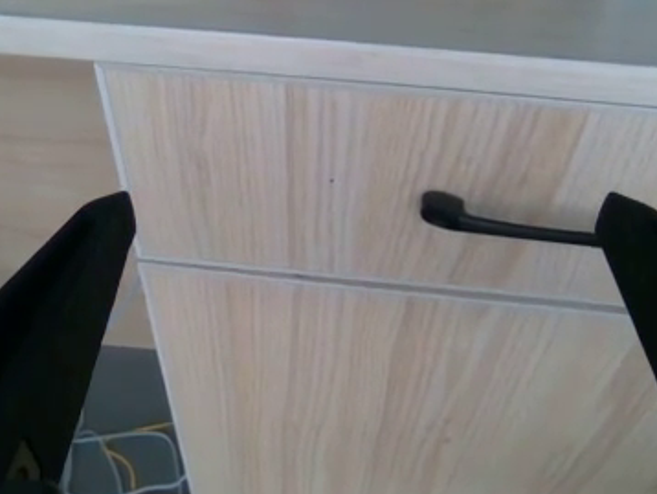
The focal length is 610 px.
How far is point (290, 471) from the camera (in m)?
0.536
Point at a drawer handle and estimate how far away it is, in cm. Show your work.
Position in the image: (443, 206)
Opposite edges: (421, 204), (573, 245)
Size in the image = sqrt((573 - 421)^2 + (245 - 204)^2) = 157 px
Physical size ≈ 7.8 cm
Depth = focal length * physical size / size in the image = 610 * 7.8 / 157 = 30.3 cm
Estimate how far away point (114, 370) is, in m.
1.209
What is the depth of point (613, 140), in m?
0.285
